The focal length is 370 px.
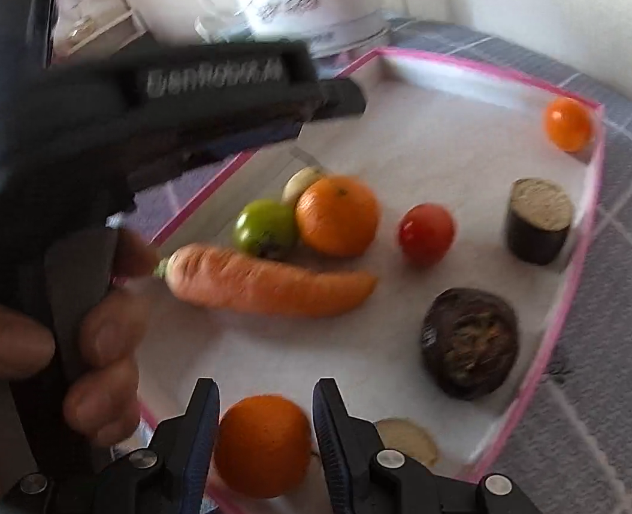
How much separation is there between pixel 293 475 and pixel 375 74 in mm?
295

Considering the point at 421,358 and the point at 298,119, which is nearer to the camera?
the point at 298,119

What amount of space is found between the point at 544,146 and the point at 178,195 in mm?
254

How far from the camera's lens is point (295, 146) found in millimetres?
249

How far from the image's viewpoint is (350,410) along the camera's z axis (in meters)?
0.142

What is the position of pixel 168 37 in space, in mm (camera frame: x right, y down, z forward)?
(-716, -1174, 1572)

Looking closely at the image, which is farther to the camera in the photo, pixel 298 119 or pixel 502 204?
pixel 502 204

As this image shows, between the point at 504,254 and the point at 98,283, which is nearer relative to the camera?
the point at 98,283

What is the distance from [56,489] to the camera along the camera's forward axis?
53mm

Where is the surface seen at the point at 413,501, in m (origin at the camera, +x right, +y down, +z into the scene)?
(0.022, 0.048, 0.061)

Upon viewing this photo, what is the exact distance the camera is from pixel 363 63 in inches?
10.68

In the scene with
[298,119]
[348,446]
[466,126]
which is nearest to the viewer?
[348,446]

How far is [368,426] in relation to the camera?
90 mm

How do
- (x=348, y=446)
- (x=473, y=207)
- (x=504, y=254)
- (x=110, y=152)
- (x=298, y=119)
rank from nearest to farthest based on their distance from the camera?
(x=110, y=152) < (x=348, y=446) < (x=298, y=119) < (x=504, y=254) < (x=473, y=207)

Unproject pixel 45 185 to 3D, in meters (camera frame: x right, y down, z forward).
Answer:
(-0.050, -0.015, 0.055)

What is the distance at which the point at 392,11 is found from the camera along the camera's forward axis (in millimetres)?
428

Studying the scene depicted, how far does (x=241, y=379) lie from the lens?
0.161 m

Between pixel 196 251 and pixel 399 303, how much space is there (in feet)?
0.328

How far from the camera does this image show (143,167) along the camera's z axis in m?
0.082

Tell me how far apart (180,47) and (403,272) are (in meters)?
0.141

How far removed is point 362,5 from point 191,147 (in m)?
0.324

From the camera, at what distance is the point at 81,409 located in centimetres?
8.2

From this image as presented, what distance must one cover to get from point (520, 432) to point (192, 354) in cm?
15.8
